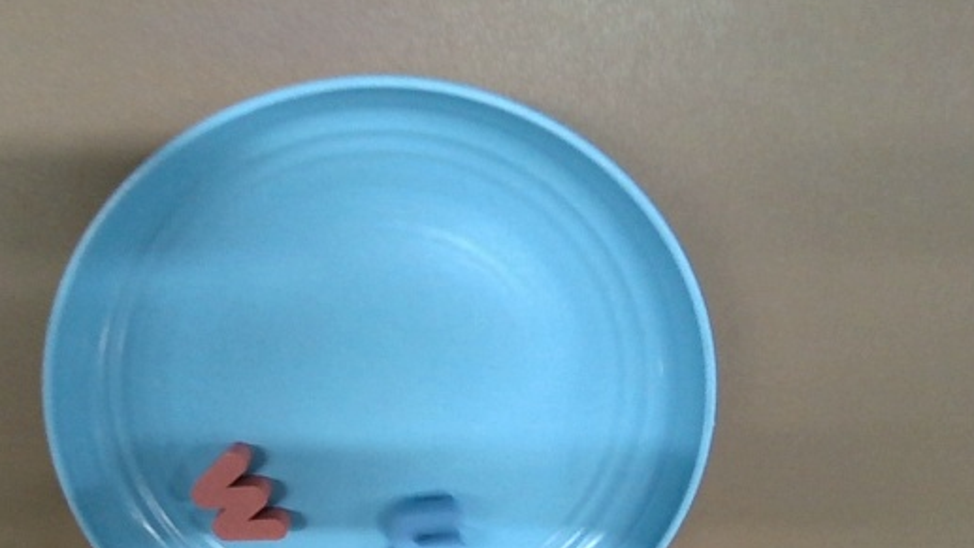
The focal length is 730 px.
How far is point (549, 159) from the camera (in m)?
0.196
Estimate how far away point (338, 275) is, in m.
0.219
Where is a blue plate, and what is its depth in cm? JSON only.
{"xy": [383, 281], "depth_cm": 22.0}
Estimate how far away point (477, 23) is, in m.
0.200
